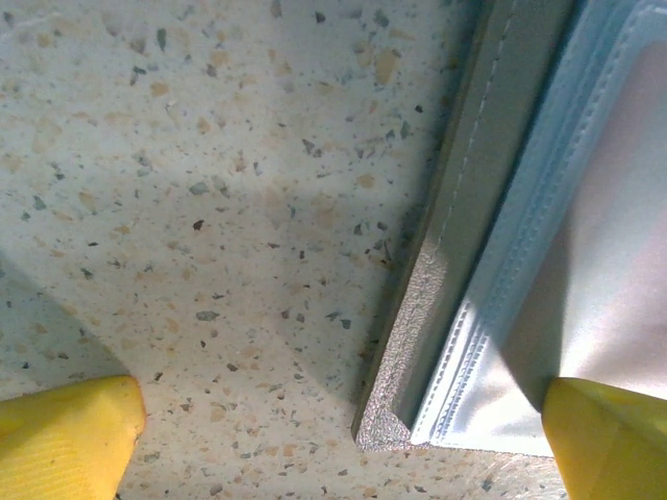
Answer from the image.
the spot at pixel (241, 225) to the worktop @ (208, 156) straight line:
1.4 cm
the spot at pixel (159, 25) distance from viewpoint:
6.4 cm
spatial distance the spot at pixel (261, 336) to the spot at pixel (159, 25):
6.1 cm
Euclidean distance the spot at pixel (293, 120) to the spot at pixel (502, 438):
9.0 cm
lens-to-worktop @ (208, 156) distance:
7.3 cm
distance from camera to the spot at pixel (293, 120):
7.1 cm
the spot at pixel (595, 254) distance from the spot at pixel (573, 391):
2.8 cm
